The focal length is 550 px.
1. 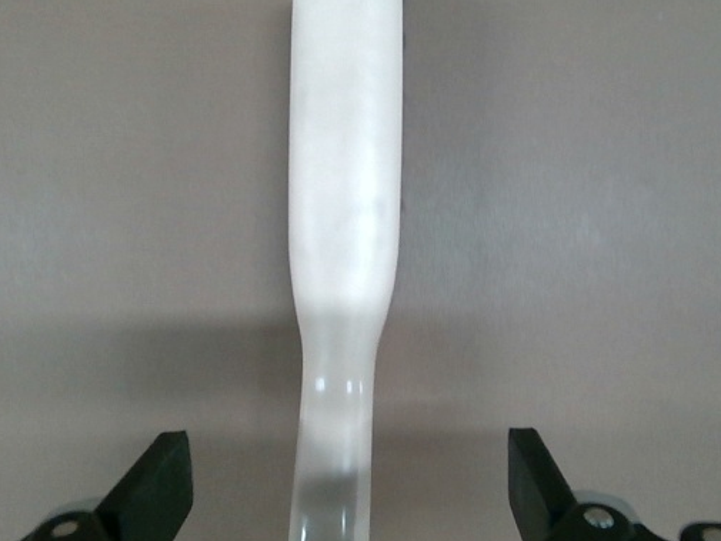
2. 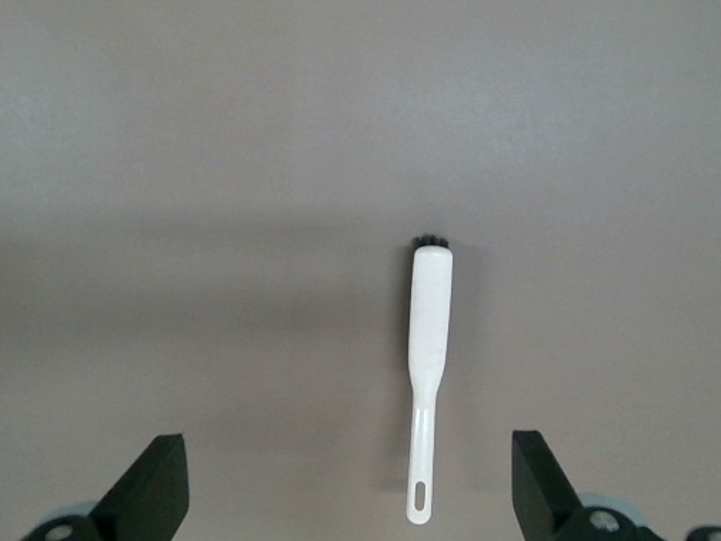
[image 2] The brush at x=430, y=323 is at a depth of fifty-five centimetres.
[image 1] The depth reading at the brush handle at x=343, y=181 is eighteen centimetres.
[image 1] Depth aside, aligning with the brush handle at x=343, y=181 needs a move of zero centimetres to the left and eight centimetres up.
